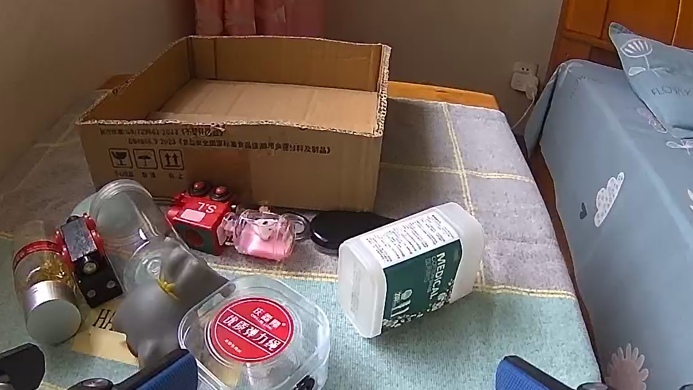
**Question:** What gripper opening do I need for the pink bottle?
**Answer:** Approx. 5 centimeters

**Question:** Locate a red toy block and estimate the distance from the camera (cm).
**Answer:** (198, 221), 33 centimeters

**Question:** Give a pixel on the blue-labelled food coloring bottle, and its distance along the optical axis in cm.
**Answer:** Not found

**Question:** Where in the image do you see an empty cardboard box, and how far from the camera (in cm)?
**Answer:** (237, 146), 34 centimeters

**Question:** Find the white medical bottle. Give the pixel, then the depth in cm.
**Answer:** (411, 267), 27 centimeters

